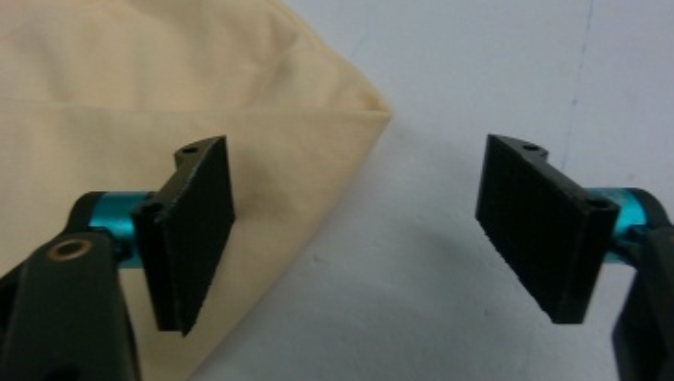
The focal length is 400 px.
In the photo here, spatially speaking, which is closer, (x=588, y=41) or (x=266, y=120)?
(x=266, y=120)

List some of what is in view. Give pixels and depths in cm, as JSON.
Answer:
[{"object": "T-shirt", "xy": [72, 103], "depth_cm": 11.3}]

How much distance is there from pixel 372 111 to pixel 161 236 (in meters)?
0.062

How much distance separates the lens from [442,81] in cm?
13.6

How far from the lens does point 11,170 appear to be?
0.356 ft

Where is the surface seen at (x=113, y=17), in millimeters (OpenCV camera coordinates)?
(-76, -59, 132)

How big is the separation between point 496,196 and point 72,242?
0.090 metres

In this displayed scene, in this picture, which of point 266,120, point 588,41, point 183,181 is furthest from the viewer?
point 588,41

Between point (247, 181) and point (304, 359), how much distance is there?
4.9 cm

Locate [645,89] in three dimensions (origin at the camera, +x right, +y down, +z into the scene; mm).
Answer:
(102, -33, 134)

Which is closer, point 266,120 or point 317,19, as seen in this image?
point 266,120

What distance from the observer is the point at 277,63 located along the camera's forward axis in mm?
119

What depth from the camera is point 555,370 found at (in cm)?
10.4

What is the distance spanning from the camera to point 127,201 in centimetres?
7.8

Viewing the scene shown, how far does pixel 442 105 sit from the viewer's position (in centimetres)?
13.2

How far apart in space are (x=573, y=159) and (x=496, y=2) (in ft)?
0.214

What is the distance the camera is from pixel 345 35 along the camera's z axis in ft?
0.470

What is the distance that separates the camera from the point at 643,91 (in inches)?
5.27
